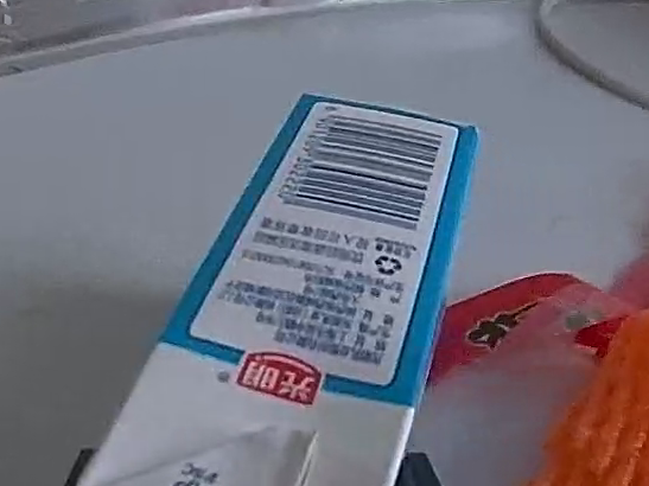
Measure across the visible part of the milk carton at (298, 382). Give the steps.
Real size ≈ 3.7 cm
Edges: (158, 342), (411, 415)
Apparent size = √((411 - 158)² + (415 - 342)²) = 263 px
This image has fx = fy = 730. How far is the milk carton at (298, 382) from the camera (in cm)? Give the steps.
Depth = focal length × real size / apparent size = 730 × 3.7 / 263 = 10.3 cm
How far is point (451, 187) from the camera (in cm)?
12.4
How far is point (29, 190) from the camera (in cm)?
25.0
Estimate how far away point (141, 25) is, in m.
0.32
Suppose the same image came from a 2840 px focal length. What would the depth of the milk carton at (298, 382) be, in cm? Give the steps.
Depth = focal length × real size / apparent size = 2840 × 3.7 / 263 = 40.0 cm
